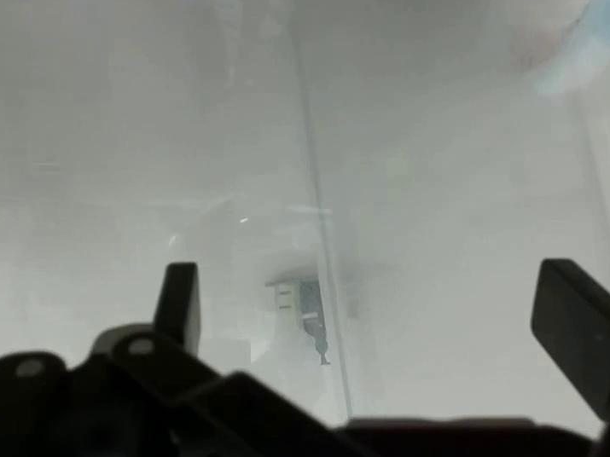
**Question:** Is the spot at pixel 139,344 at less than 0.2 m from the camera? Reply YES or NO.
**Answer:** YES.

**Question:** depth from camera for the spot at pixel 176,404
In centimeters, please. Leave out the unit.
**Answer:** 9.4

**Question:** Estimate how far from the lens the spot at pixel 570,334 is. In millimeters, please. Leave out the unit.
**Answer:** 151

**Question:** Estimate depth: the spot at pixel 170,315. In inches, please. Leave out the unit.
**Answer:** 5.0

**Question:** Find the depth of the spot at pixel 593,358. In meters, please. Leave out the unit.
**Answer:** 0.142

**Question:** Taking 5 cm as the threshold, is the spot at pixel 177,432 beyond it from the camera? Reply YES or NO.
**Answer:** YES.

